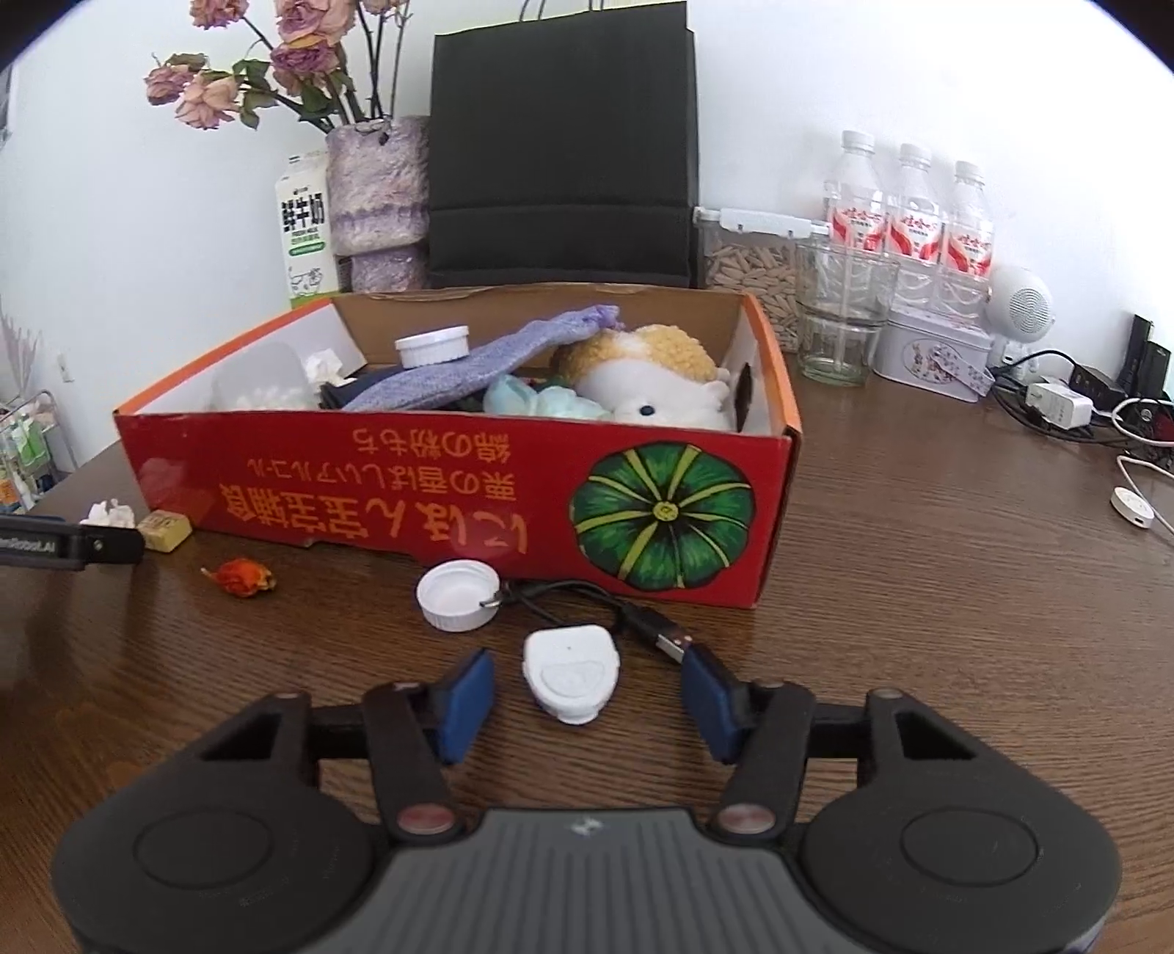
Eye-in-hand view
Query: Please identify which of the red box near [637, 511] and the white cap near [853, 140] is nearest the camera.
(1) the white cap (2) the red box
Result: (2)
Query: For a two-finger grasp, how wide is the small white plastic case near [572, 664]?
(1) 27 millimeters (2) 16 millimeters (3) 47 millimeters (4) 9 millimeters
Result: (1)
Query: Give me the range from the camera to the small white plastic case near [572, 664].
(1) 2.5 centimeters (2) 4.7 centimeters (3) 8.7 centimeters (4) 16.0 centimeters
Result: (4)
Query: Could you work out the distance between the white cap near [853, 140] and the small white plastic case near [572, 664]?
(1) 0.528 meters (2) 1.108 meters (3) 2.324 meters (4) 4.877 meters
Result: (1)
